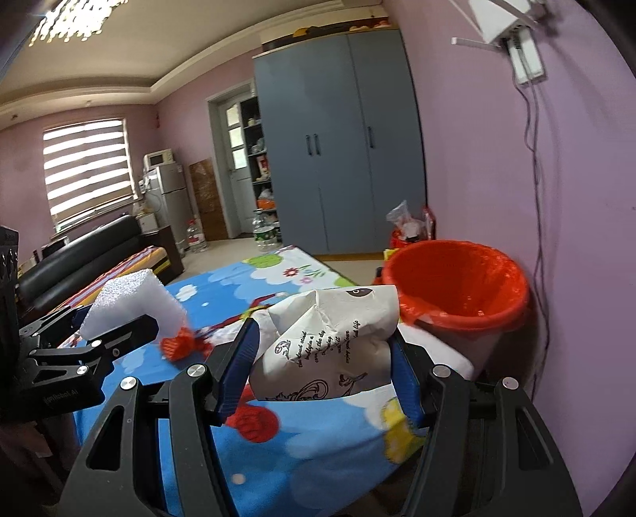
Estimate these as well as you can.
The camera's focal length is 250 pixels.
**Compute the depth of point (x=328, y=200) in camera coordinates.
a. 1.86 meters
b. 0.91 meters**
a

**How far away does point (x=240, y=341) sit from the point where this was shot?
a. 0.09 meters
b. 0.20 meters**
a

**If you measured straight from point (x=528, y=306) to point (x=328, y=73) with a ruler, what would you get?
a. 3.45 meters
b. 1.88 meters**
b

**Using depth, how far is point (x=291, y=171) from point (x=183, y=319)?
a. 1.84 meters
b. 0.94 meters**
a

